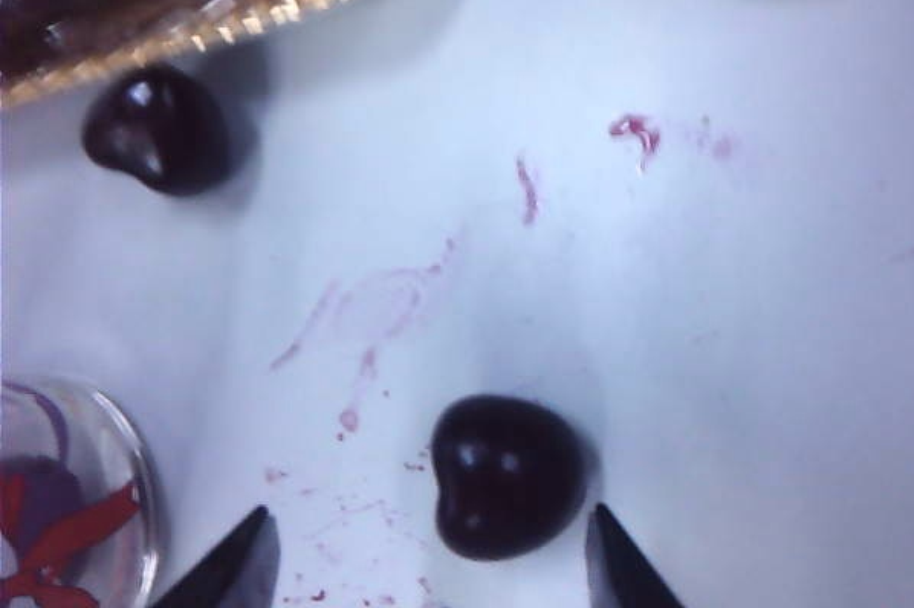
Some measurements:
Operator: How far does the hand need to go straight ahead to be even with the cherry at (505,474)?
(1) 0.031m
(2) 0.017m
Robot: 2
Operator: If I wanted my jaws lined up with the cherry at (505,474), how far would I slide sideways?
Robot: Right by 0.010m
